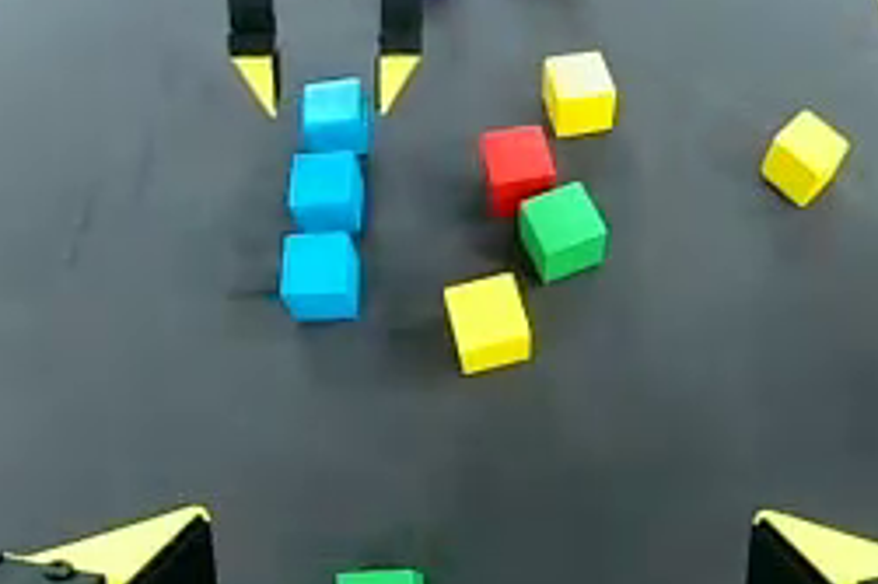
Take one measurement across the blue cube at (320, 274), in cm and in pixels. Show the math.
Physical size ≈ 4.0 cm
Opposite edges: (320, 232), (320, 319)
Size in pixels = 319 - 232 = 87 px
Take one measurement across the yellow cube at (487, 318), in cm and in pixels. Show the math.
Physical size ≈ 3.6 cm
Opposite edges: (479, 282), (499, 364)
Size in pixels = √((499 - 479)² + (364 - 282)²) = 84 px
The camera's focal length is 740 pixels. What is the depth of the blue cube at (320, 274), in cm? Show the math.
Distance = focal length × physical size / size in pixels = 740 × 4.0 / 87 = 34.0 cm
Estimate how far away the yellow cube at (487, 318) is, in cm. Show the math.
Distance = focal length × physical size / size in pixels = 740 × 3.6 / 84 = 31.7 cm
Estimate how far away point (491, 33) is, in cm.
42.7
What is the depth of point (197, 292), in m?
0.35
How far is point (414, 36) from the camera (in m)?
0.34
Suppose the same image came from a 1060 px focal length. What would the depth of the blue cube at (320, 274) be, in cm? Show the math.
Distance = focal length × physical size / size in pixels = 1060 × 4.0 / 87 = 48.7 cm
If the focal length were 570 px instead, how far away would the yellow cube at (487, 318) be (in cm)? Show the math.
Distance = focal length × physical size / size in pixels = 570 × 3.6 / 84 = 24.4 cm
